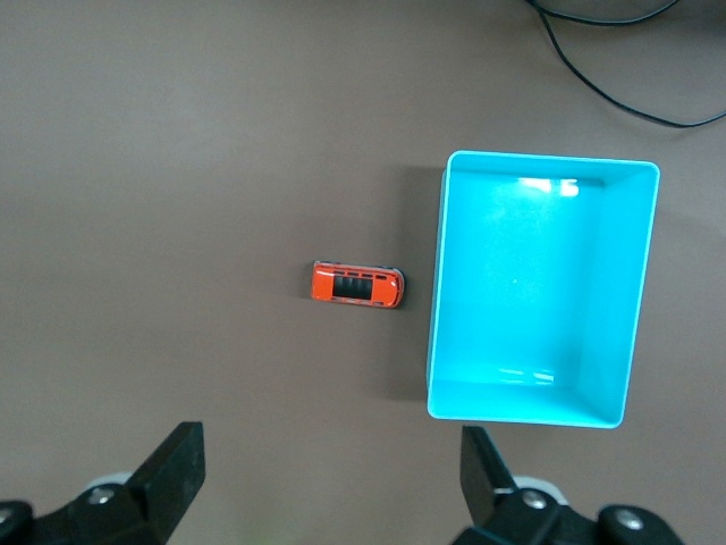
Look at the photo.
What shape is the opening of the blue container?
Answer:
A rectangle with rounded corners.
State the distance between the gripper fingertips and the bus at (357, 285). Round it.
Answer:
Approximately 16 inches
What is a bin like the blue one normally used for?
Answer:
It is normally used for holding or storing things.
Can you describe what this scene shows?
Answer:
A small orange toy vehicle sits on a plain grey-brown surface beside an empty bright blue bin. Two black gripper fingers reach in from the bottom of the view, and a dark cable curves across the top right corner.
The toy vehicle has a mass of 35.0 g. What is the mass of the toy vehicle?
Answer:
The toy vehicle has a mass of 35.0 g.
